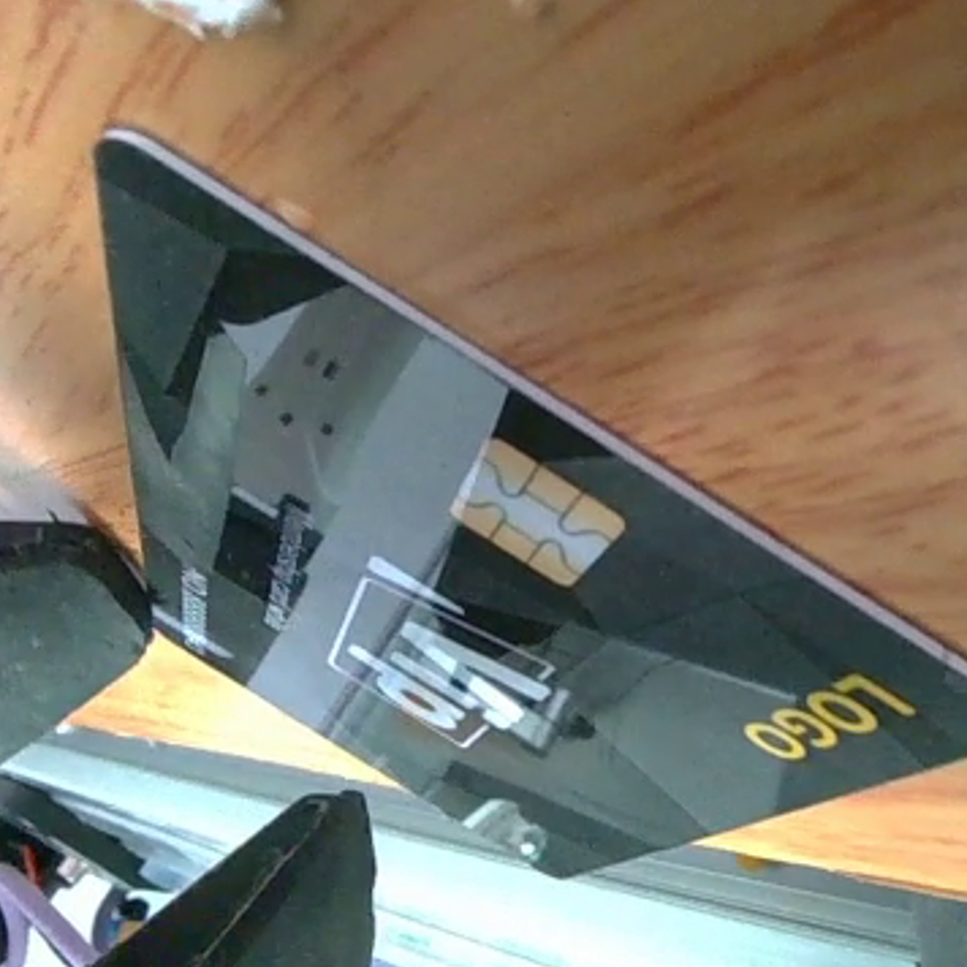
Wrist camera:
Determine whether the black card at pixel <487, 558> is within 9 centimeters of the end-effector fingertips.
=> Yes
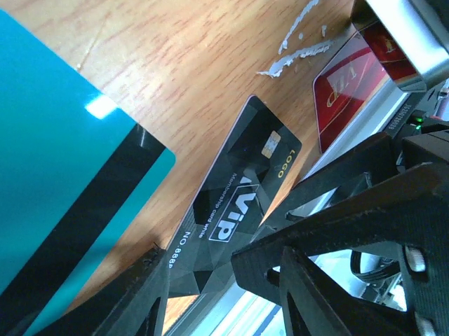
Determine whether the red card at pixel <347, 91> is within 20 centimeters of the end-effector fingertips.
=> Yes
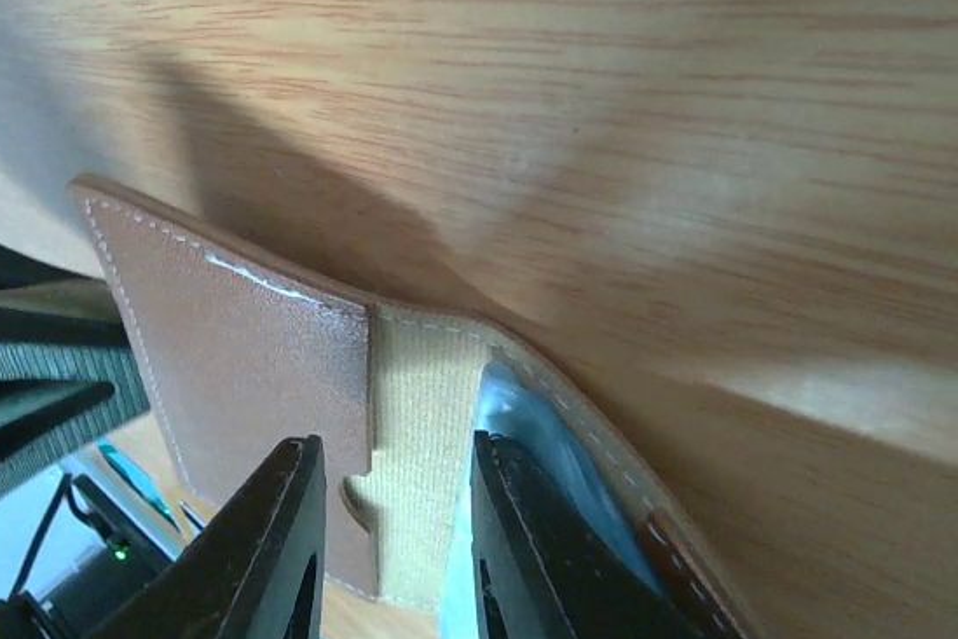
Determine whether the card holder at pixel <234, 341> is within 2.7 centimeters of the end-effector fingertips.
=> No
